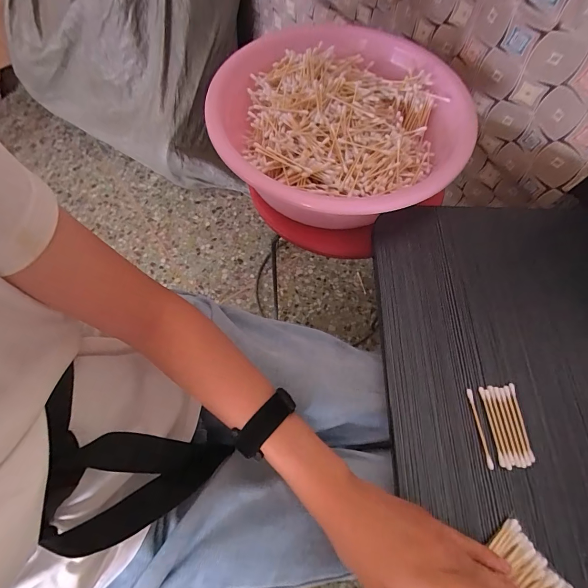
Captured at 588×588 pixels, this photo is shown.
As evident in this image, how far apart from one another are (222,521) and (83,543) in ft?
0.374

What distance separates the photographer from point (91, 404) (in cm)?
31.6

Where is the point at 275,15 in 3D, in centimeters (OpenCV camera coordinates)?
(-5.0, -73.3, 89.7)

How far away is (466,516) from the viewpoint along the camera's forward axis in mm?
292

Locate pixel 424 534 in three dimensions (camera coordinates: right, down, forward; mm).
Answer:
(96, 176, 250)

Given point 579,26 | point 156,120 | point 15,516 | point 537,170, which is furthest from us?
point 156,120

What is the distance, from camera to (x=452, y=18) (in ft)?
1.847

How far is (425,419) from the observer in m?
0.325

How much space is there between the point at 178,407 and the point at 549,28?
0.647 m

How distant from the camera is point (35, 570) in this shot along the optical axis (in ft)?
0.886

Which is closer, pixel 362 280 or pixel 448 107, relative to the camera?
pixel 448 107

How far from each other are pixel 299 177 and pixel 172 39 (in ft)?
1.975

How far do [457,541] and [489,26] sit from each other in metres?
0.649

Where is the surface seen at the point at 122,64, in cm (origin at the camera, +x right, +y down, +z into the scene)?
(-40.0, -53.5, 79.4)

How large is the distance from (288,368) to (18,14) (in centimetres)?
105.7

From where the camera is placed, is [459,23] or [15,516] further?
[459,23]

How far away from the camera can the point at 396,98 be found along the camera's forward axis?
49.7 cm

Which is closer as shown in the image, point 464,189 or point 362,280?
point 464,189

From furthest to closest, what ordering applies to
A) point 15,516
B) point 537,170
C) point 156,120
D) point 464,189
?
point 156,120
point 464,189
point 537,170
point 15,516

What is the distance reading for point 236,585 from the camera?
0.319m

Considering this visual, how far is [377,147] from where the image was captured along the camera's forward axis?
0.451 m

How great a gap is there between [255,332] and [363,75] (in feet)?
1.362

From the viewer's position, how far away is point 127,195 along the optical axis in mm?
1054
